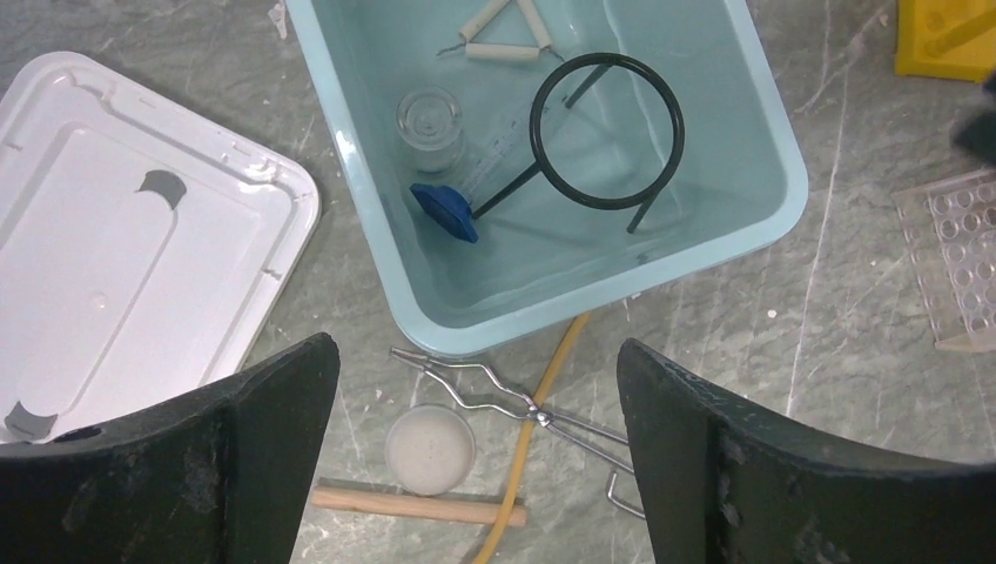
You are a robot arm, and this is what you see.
> I'd like to know the width of the blue cap.
Roughly 26 mm
> Quick question, how long is the blue cap?
Roughly 50 mm
> How far off is the hose at x=551, y=369 from the blue cap at x=444, y=202?
Roughly 145 mm
